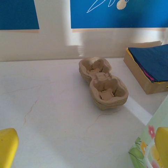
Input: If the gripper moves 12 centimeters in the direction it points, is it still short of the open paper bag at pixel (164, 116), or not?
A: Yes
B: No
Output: B
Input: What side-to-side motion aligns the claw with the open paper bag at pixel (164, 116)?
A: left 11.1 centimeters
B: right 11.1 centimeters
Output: B
